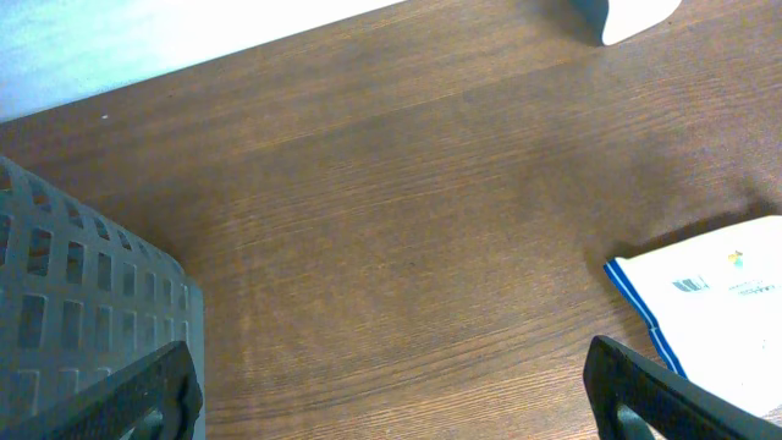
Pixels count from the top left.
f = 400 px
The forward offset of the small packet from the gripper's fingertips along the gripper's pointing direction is 18.9cm.
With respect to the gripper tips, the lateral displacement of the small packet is 24.6cm to the right.
